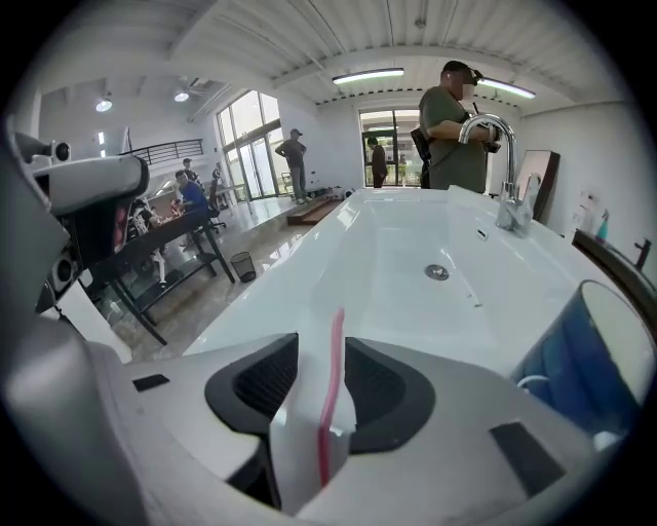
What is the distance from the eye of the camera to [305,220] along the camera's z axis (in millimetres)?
2859

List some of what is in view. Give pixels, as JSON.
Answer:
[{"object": "white tabletop", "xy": [411, 247]}, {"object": "cup", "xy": [590, 360]}]

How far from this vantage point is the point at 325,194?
4.29 metres

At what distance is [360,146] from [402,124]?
125.0 centimetres

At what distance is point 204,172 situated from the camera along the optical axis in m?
5.46

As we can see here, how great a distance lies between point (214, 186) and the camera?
84.42 inches

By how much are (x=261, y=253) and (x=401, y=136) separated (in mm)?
4330

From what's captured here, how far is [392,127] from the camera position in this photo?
3.05 m

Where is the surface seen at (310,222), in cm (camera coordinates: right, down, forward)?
(-27.4, -71.7, 282.1)

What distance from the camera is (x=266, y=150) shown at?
15.005 feet

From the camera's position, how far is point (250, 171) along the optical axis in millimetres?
5229

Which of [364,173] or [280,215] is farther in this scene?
[364,173]

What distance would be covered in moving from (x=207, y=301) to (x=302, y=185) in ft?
9.88

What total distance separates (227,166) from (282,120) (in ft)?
11.55

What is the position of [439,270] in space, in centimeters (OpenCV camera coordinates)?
(30.8, 2.6, 36.1)

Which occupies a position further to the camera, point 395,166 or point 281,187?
point 281,187

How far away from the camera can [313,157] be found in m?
3.95

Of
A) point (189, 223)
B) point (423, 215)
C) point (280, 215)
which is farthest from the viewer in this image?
point (280, 215)
